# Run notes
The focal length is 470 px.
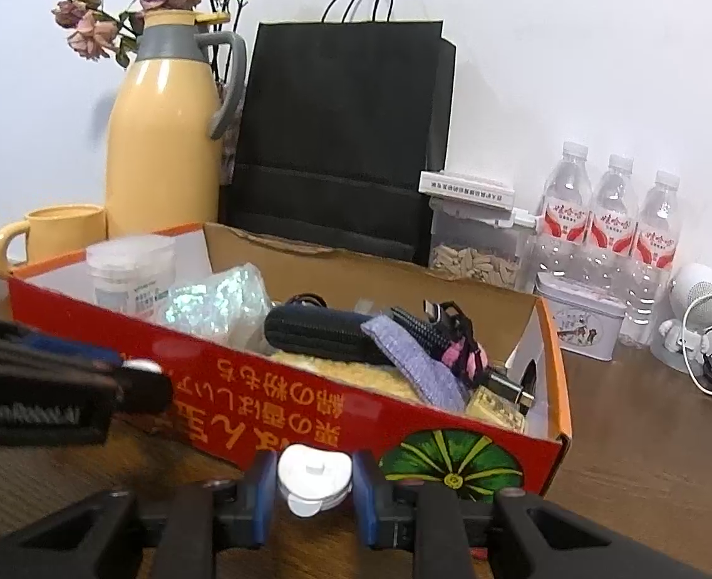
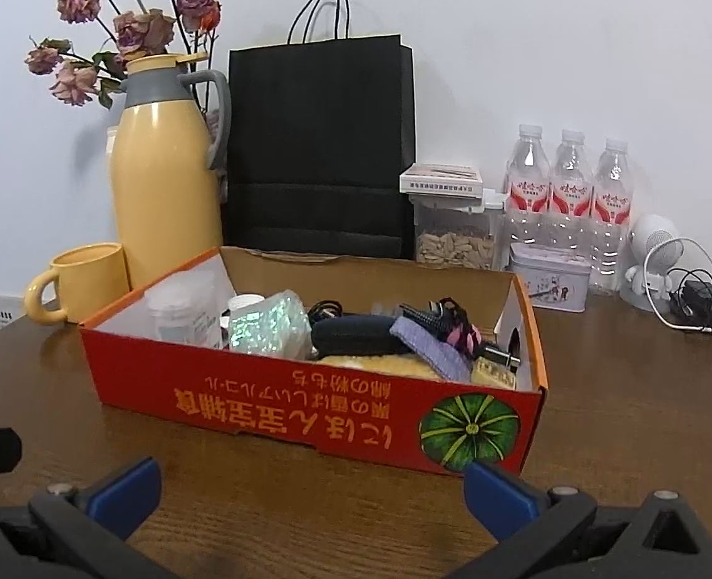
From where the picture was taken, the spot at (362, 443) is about 27.5 cm away.
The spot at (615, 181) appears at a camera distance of 56.3 cm.
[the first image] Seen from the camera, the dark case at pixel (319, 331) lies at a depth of 22.4 cm.
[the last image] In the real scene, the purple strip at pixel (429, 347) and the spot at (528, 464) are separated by 10.6 cm, point to point.
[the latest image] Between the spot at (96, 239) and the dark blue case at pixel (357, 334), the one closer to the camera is the dark blue case at pixel (357, 334).
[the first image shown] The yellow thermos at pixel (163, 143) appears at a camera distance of 44.9 cm.
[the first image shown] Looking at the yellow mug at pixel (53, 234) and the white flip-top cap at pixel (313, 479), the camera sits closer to the white flip-top cap.
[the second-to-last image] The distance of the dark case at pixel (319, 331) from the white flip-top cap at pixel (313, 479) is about 9.6 cm.
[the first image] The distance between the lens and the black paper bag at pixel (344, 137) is 52.6 cm.
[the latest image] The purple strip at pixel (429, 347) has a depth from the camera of 28.5 cm.
